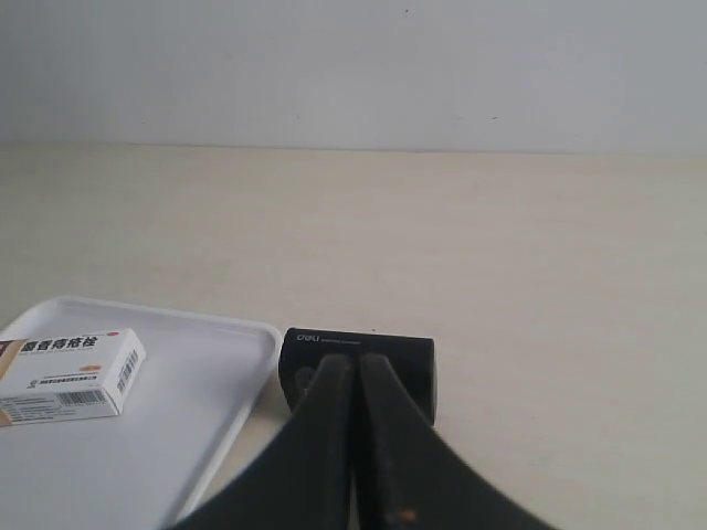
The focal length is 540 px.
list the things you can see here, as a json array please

["white tray", "white medicine box with chinese text", "black deli-branded object", "dark gripper fingers", "pale tabletop", "light wall"]

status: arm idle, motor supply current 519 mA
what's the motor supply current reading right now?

519 mA

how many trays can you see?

there's one tray.

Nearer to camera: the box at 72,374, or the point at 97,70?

box at 72,374

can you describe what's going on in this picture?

a pale tabletop holds a white tray on the left with a small white medicine box in it, and a black deli-branded object sits just right of the tray. dark gripper fingers reach in from the bottom edge. the rest of the table is empty, with a plain light wall behind it.

